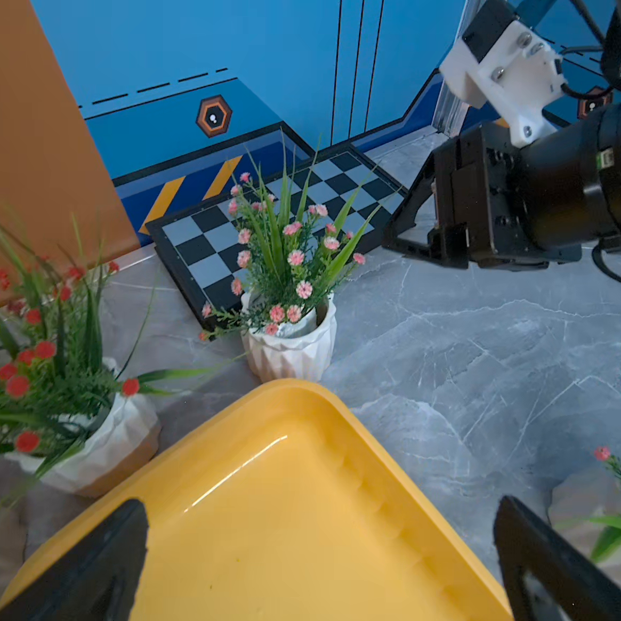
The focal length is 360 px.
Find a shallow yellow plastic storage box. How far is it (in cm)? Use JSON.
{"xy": [299, 540], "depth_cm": 28.5}
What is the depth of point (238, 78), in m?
0.421
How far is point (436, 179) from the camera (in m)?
0.206
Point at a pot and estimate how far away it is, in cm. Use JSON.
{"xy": [292, 354], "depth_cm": 31.1}
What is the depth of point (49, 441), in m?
0.211
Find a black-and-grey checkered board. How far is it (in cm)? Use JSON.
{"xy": [193, 236], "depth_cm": 41.9}
